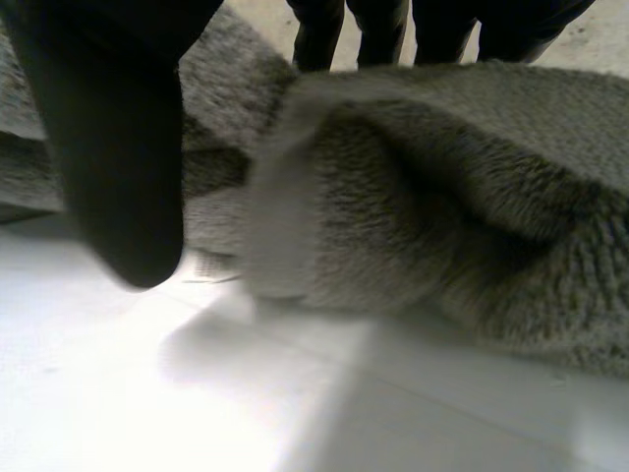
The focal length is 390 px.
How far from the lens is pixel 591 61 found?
1.554 feet

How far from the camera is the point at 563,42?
48.0 cm
